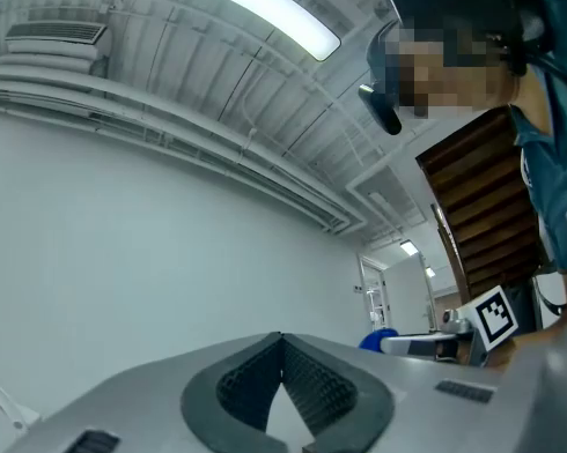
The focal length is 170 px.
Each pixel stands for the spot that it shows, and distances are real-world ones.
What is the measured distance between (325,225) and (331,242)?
0.269m

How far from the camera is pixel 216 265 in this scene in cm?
118.8

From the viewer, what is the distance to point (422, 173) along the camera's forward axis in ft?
5.593

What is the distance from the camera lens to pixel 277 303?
4.388 feet

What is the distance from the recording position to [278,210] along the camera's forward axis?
1.896 metres

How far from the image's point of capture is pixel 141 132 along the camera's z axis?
116.1 cm

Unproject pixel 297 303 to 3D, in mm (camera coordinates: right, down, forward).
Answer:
(133, 691, 1468)

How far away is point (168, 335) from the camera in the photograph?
77.4 centimetres

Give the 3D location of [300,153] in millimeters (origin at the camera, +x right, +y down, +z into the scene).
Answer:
(169, -747, 1727)

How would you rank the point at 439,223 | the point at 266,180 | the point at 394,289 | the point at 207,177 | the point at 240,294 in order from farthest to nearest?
the point at 394,289, the point at 439,223, the point at 266,180, the point at 207,177, the point at 240,294

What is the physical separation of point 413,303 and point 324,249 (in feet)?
5.849

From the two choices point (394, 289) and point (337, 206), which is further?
point (394, 289)

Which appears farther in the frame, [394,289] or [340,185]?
[394,289]

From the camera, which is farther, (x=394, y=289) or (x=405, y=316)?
(x=394, y=289)

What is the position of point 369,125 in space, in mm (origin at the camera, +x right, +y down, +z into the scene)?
(794, -959, 1451)

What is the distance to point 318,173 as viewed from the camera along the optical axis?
192.2 cm

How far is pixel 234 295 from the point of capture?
1154 mm

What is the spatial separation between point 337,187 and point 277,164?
3.096 feet

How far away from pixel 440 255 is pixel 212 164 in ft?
15.252

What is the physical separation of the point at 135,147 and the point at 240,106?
37.15 inches

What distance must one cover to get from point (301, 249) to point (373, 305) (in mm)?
1648

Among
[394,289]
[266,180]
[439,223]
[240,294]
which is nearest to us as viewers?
[240,294]

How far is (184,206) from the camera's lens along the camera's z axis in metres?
1.244
